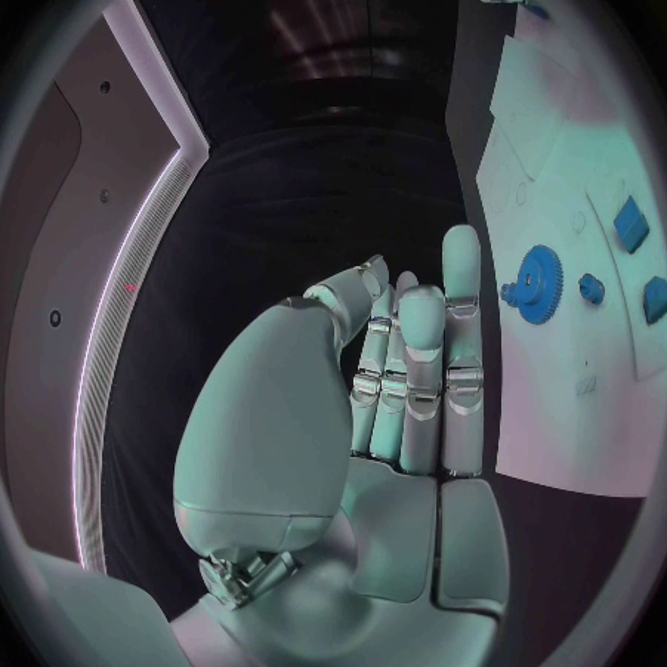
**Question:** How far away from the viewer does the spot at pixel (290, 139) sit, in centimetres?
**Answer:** 94.8

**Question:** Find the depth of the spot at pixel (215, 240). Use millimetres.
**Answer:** 828

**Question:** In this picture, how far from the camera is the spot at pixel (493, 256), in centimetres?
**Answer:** 21.6

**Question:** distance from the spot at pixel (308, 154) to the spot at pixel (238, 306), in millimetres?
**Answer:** 713

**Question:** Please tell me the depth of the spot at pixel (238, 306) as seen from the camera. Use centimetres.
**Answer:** 70.1

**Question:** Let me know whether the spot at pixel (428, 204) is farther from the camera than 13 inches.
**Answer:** Yes

